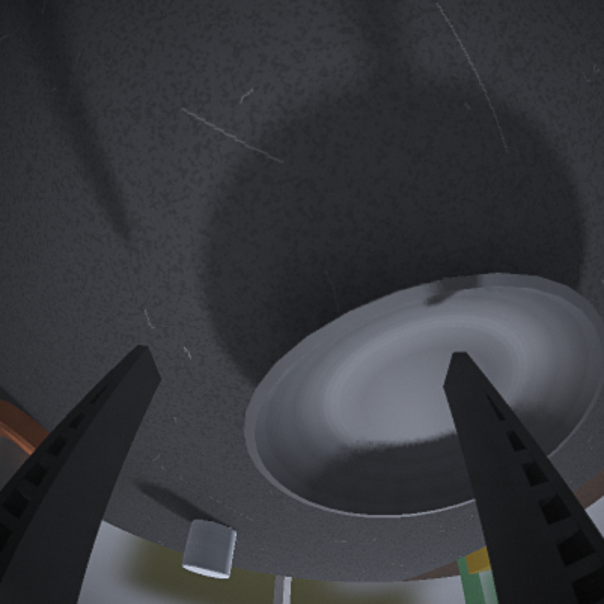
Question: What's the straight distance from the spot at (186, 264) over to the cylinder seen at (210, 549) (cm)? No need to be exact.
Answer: It's about 21 centimetres.

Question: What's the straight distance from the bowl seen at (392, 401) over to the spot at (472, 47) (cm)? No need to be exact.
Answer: It's about 11 centimetres.

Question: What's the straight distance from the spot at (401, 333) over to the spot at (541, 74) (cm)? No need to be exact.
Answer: It's about 8 centimetres.

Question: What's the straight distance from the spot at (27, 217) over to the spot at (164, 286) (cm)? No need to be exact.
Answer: It's about 6 centimetres.

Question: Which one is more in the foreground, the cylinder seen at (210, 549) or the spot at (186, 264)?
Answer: The spot at (186, 264), it seems.

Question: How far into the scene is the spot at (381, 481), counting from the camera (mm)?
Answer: The depth is 121 millimetres.

